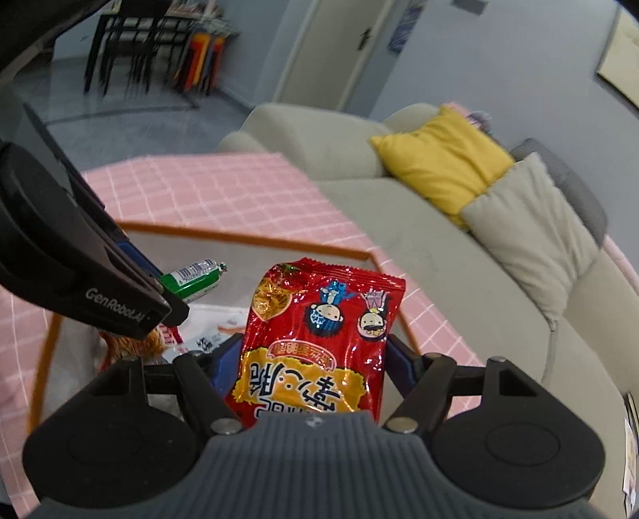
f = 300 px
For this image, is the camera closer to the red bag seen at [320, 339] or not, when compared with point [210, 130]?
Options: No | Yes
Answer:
Yes
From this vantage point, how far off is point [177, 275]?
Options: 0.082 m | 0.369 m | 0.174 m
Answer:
0.174 m
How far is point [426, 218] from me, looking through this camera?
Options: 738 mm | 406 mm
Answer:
738 mm
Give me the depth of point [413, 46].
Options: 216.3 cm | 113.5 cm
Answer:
113.5 cm
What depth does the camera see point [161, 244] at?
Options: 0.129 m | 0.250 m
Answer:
0.250 m
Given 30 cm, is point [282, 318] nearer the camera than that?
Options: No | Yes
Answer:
Yes
